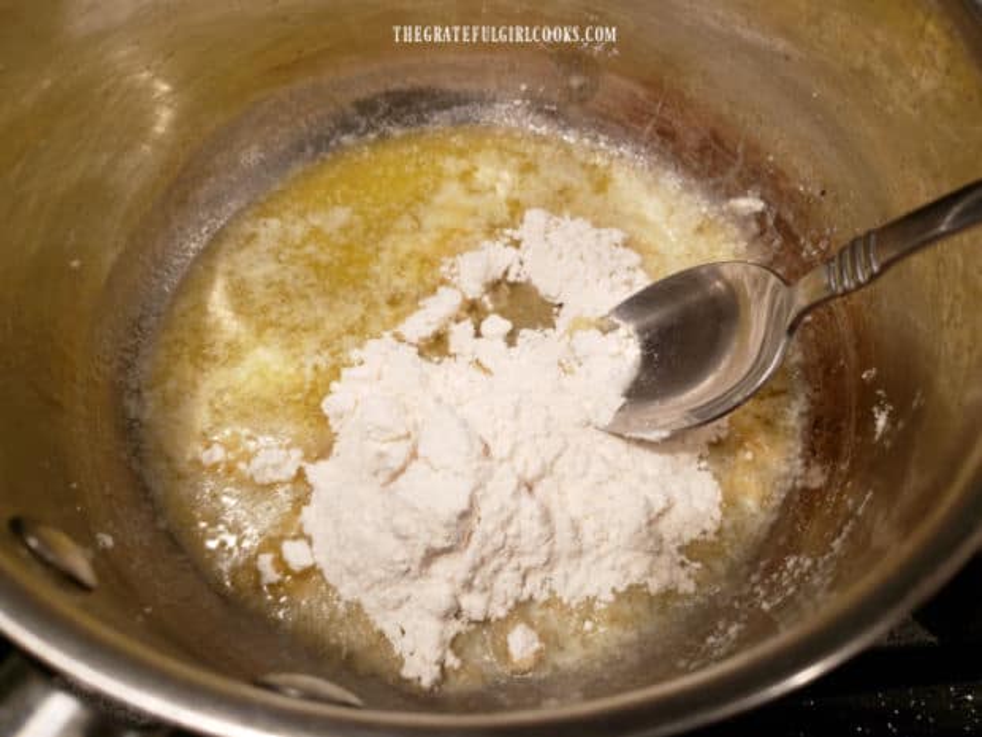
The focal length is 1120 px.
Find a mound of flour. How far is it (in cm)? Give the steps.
Pixel: (498, 457)
Edges: (393, 647), (621, 233)
Size in pixels = √((621 - 393)² + (647 - 233)²) = 473 px
Physical size ≈ 10.0 cm
Distance from the camera = focal length × physical size / size in pixels = 1120 × 10.0 / 473 = 23.7 cm
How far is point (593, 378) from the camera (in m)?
0.248
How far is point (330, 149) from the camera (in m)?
0.297
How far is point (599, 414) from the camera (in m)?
0.243
